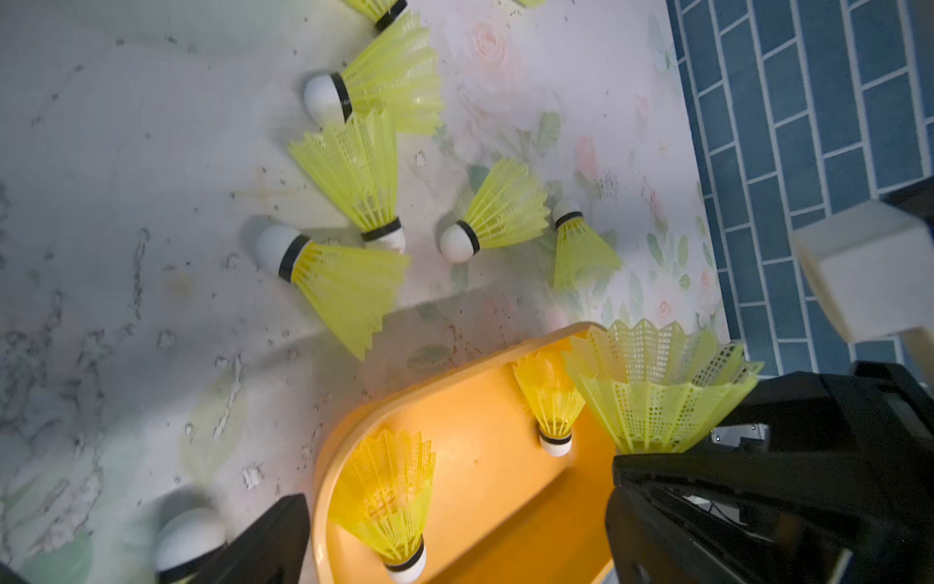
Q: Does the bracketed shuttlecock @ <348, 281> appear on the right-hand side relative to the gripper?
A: No.
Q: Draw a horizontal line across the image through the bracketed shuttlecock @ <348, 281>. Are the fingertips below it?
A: Yes.
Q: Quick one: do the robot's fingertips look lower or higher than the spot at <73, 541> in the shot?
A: Higher.
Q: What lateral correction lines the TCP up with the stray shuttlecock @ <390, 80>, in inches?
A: 1.6 in left.
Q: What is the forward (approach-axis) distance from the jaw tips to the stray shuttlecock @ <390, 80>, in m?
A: 0.174 m.
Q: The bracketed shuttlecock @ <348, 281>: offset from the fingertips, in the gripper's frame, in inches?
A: 2.3 in left; 0.8 in up; 4.1 in forward.
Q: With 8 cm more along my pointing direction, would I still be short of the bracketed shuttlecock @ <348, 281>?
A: Yes.
